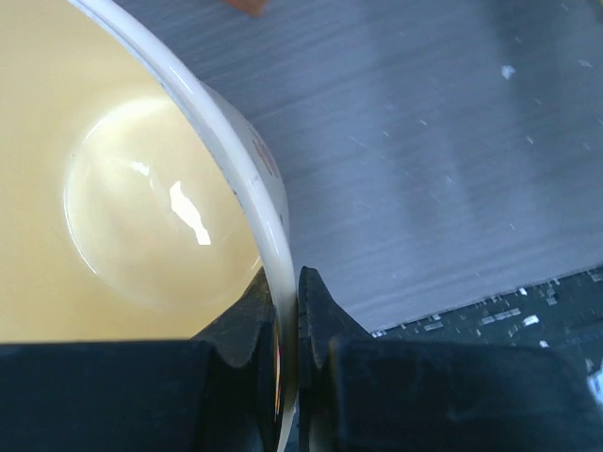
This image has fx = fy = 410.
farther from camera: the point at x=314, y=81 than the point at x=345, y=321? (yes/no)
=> yes
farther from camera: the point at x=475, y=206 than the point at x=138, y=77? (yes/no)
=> yes
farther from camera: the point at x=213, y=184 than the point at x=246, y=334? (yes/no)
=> yes
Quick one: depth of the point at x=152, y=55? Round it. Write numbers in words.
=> three inches
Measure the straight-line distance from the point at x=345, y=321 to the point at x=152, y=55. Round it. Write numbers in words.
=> three inches
